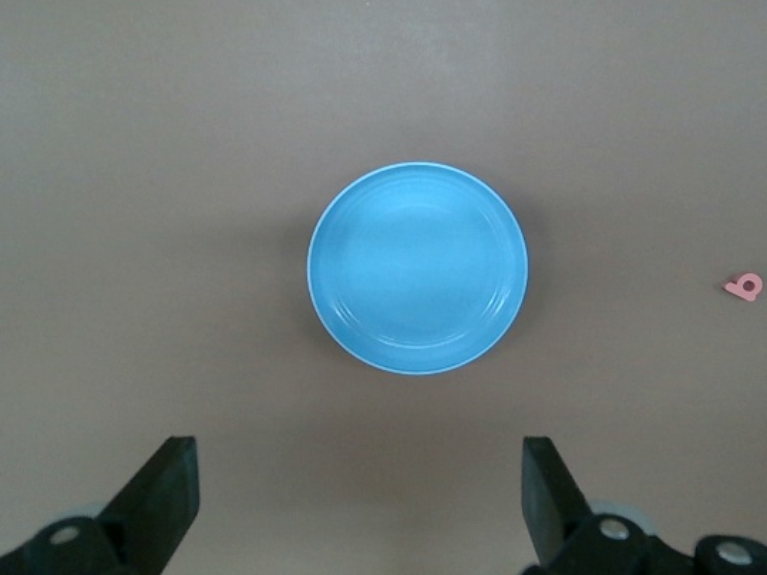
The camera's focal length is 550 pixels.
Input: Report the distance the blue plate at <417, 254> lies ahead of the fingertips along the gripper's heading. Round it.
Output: about 35 cm
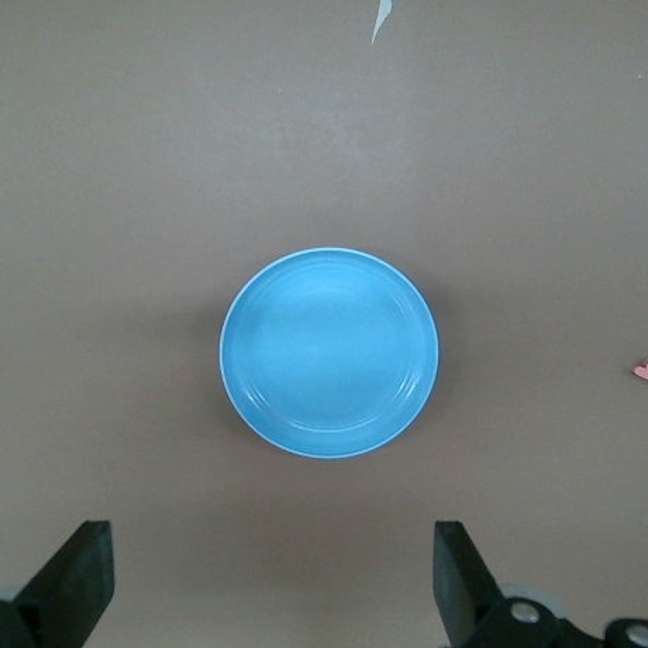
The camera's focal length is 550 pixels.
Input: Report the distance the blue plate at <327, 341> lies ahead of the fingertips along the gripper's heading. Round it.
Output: about 35 cm
